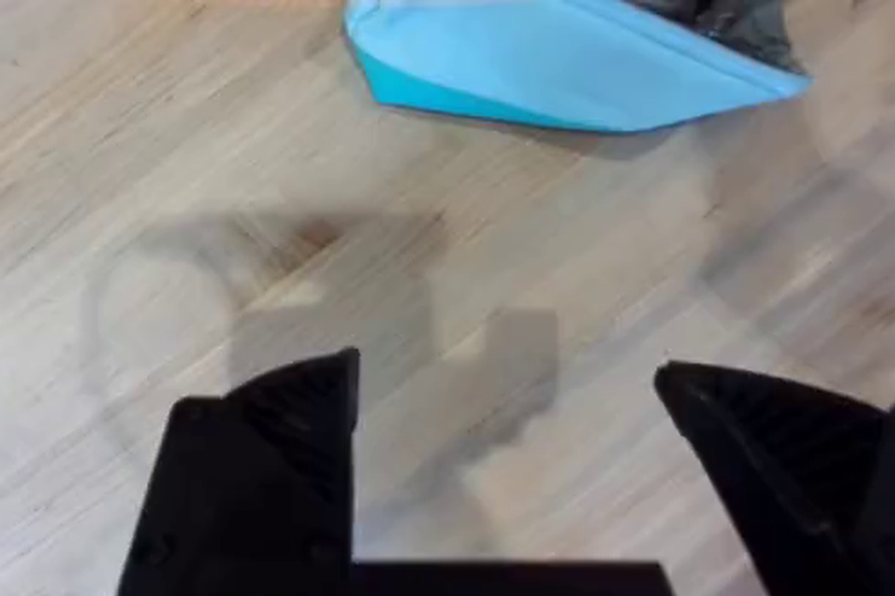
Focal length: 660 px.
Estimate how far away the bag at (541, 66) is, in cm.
34.9
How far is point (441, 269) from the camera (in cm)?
39.0
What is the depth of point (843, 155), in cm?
41.6
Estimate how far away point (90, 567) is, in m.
0.372
